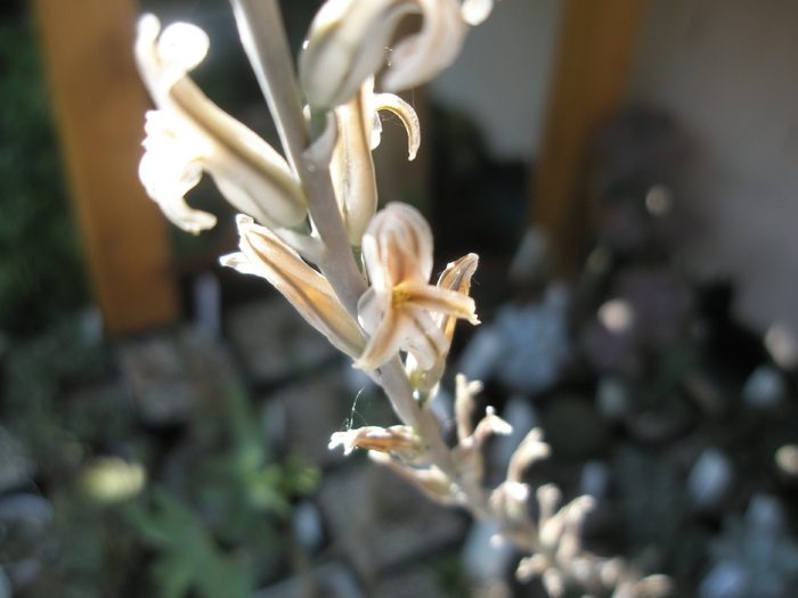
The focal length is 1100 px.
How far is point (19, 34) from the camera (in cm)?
85.5
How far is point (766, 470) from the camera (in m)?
0.646
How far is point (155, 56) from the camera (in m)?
0.251
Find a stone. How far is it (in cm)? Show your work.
Position in the image: (384, 521)
Opposite edges: (317, 498), (457, 543)
Size in pixels = √((457 - 317)² + (543 - 498)²) = 147 px
True size ≈ 9.0 cm
Depth = focal length · true size / size in pixels = 1100 · 9.0 / 147 = 67.3 cm
